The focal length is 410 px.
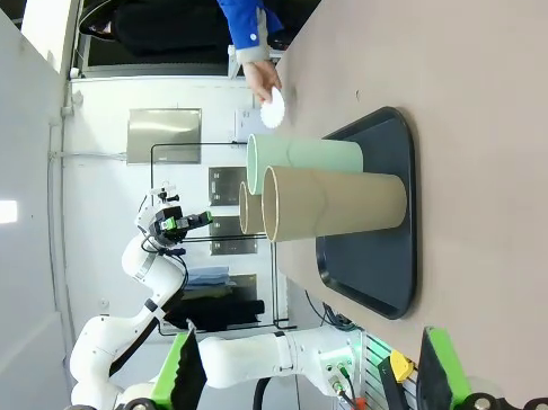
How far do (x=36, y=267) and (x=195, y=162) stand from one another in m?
1.957

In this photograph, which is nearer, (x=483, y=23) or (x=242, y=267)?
(x=483, y=23)

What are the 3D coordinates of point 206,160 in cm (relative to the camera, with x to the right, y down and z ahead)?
(-72.0, -47.8, 433.6)

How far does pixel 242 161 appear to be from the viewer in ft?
14.463

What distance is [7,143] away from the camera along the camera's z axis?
268.9cm

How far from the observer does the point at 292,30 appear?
243.7 centimetres

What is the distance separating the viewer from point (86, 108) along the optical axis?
4119 millimetres

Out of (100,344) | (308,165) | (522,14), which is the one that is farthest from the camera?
(100,344)

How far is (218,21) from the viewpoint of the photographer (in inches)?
87.44

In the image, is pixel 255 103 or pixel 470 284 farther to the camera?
pixel 255 103

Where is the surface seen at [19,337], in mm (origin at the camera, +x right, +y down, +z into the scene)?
(-2070, 1021, 2738)

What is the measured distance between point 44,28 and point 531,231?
14.974 feet

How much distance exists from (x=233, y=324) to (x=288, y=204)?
13.051 ft

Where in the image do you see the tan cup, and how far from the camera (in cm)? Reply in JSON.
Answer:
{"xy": [334, 202], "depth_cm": 43.2}

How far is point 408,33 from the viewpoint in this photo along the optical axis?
0.440 metres

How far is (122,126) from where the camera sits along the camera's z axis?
4184 millimetres

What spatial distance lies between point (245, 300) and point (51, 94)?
2.935 meters

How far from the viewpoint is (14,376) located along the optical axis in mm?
2499
